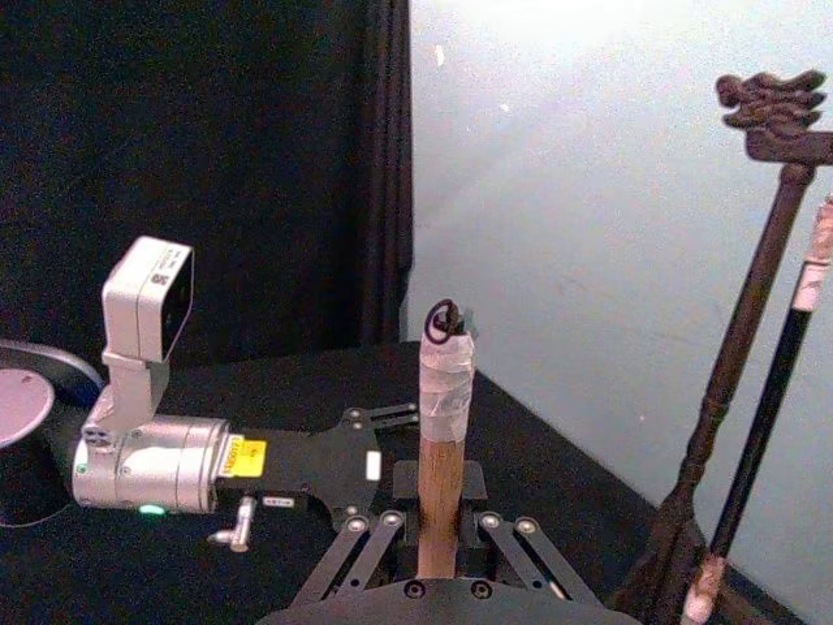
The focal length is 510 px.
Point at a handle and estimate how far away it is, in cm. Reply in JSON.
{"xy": [441, 456], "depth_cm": 13.2}
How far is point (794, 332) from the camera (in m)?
0.222
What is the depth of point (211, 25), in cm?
73.1
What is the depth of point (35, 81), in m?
0.659
